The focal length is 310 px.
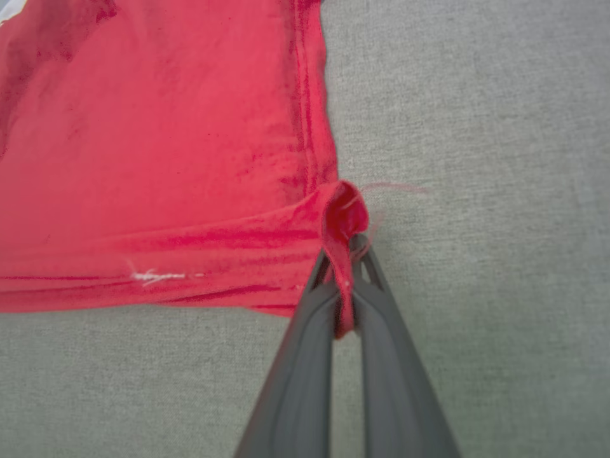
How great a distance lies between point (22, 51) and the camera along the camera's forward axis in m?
0.260

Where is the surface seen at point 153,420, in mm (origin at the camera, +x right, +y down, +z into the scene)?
(-70, 88, 151)

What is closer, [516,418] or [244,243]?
[516,418]

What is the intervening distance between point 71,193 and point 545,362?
25.9 centimetres

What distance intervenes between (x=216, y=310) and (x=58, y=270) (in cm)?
9.7

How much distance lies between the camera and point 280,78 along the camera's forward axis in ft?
0.576

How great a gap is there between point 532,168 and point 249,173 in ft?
0.436

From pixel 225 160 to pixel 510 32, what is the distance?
0.538 feet

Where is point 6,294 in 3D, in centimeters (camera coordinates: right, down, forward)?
(-17.7, 3.9, 19.8)

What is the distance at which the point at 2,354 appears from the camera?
19.1cm

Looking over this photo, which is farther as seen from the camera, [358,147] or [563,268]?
[358,147]

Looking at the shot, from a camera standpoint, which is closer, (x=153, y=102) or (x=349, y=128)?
(x=349, y=128)

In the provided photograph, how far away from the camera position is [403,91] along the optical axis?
153 millimetres

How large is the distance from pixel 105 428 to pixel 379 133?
19.5 cm

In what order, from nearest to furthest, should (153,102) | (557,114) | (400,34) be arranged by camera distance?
(557,114)
(400,34)
(153,102)

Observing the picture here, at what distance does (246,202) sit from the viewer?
0.525 ft

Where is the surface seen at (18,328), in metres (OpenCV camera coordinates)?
(-0.164, 0.057, 0.192)

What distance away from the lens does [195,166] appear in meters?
0.179

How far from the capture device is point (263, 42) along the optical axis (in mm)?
187

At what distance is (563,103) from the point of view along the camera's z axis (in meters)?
0.126

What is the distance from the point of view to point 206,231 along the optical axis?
6.30 inches

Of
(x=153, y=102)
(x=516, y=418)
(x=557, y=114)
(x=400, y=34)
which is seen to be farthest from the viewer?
(x=153, y=102)
